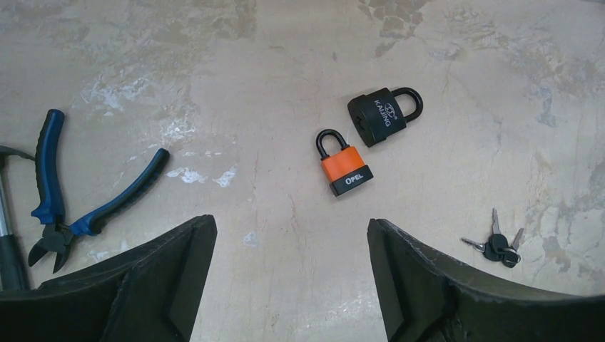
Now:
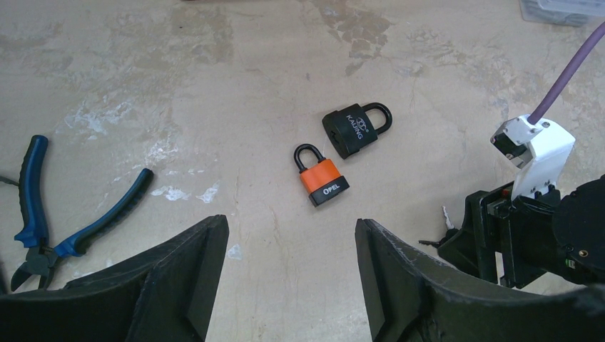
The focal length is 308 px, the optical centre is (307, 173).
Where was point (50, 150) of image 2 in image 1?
[66, 125]
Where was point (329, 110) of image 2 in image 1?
[355, 94]
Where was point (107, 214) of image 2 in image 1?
[122, 194]
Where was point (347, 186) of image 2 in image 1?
[370, 176]
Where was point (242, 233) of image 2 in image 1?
[258, 220]
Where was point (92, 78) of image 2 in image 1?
[109, 51]
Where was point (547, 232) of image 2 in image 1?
moved
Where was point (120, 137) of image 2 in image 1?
[136, 115]
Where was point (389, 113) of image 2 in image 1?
[420, 100]
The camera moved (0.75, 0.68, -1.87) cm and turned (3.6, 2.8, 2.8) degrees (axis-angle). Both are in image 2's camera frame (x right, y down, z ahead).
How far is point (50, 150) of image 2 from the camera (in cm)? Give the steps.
In image 1: (66, 125)
Lens distortion: small
Without the rotation = (66, 125) rotated by (-3.6, -2.8, -2.8) degrees = (41, 156)
Shift in x = 41 - 50 = -9 px, too small to triangulate
Estimated depth ≈ 31.4 cm
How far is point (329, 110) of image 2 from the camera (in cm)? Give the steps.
In image 1: (355, 94)
Lens distortion: small
Without the rotation = (355, 94) rotated by (-3.6, -2.8, -2.8) degrees = (336, 113)
Shift in x = 336 - 329 = 7 px, too small to triangulate
Estimated depth ≈ 39.1 cm
